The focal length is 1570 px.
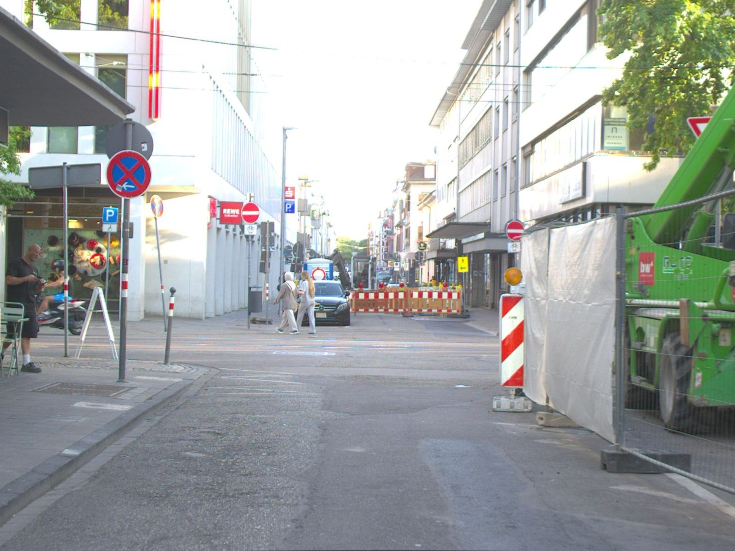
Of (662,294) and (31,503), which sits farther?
(662,294)

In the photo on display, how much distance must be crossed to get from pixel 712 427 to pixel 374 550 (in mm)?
7428

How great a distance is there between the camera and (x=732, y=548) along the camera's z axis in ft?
29.1

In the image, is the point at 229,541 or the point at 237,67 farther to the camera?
the point at 237,67

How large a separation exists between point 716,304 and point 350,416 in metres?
4.22

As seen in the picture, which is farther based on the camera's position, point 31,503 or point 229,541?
point 31,503

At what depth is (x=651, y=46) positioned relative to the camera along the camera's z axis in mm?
44631

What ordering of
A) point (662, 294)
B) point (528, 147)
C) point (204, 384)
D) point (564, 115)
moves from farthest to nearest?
point (528, 147) > point (564, 115) > point (204, 384) > point (662, 294)

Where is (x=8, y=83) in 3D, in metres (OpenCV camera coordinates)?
(-4.07, -2.17, 17.87)

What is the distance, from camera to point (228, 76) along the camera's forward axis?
50590 millimetres

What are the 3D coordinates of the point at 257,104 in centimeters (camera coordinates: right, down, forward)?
(-464, -720, 6672)

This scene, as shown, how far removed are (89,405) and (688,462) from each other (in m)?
7.11

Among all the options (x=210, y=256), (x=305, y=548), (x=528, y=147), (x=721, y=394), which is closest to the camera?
(x=305, y=548)

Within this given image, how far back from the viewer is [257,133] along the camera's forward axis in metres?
65.6

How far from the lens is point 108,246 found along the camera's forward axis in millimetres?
47967

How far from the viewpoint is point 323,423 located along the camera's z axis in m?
15.7

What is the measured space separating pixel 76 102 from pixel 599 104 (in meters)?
29.7

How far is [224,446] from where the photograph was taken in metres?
13.7

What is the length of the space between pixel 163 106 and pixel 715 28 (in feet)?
49.1

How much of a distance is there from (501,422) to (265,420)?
2.40 meters

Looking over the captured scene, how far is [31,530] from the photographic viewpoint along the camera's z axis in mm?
9515

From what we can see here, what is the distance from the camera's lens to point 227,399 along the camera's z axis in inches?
742

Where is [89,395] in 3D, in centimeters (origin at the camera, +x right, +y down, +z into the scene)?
(-311, 134, 1761)
